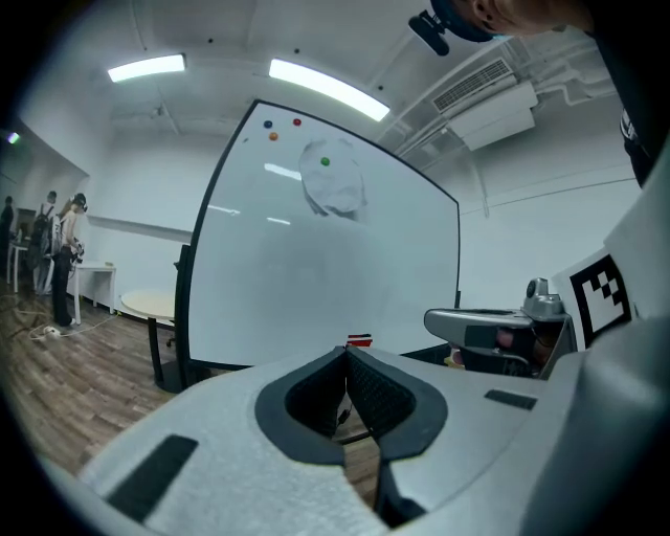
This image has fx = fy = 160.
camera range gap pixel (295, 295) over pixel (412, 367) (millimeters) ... 381
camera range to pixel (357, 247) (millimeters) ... 541
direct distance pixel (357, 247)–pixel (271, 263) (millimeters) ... 284
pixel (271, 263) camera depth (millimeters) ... 427
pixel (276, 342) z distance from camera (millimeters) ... 427
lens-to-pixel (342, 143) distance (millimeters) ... 507
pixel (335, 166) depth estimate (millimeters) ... 506
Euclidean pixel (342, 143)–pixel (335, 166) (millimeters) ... 113
